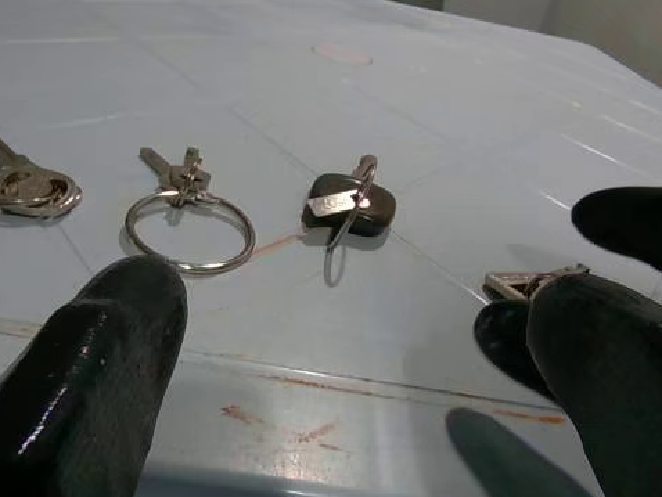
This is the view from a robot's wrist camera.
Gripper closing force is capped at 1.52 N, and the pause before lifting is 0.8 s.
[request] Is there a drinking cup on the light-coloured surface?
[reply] No, there isn't one.
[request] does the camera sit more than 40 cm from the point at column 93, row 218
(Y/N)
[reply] N
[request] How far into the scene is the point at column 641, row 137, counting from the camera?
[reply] 43.5 cm
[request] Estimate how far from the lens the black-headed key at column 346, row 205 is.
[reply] 20.7 cm
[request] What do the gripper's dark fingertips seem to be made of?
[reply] They seem to be made of black rubber or a similar soft plastic.
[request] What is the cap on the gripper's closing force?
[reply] The closing force is capped at 1.52 N.
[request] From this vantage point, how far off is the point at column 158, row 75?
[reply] 31.7 cm
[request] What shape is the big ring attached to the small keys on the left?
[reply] It is a round loop.
